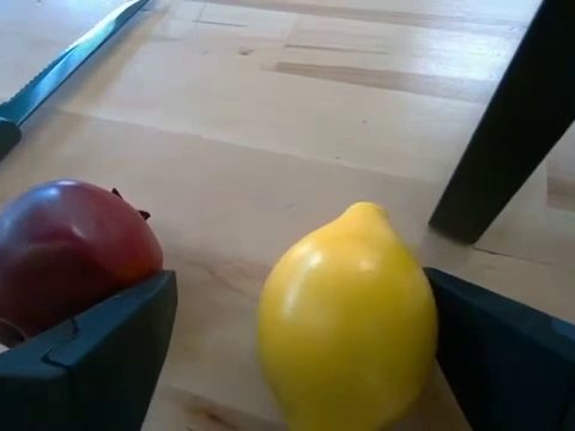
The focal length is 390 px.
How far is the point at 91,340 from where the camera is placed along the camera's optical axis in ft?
0.207

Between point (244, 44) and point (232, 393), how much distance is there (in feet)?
0.516

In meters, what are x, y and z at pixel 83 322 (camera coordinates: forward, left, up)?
(0.070, 0.038, -0.020)

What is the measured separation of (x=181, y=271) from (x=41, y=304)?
0.050 m

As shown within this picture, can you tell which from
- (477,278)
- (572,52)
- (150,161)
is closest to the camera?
(572,52)

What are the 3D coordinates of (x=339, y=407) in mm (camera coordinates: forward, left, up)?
(82, -11, -41)

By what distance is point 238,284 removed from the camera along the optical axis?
12.8 cm

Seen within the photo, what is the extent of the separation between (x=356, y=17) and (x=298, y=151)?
9.1cm

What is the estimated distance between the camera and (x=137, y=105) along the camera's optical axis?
0.564 feet

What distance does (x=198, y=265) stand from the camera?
13.2 cm

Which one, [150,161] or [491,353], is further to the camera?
[150,161]

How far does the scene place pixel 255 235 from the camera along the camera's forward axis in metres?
0.137

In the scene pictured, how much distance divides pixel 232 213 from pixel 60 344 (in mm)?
85

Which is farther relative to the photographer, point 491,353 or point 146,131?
point 146,131

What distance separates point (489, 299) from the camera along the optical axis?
85 mm

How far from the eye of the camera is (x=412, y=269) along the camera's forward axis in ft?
0.302

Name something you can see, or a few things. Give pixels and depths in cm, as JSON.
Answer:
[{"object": "dark red fruit", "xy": [55, 269], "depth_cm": 8.6}, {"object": "yellow lemon", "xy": [347, 317], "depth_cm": 8.2}, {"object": "stand", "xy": [528, 108], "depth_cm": 8.0}]

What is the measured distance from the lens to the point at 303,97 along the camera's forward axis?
0.558ft
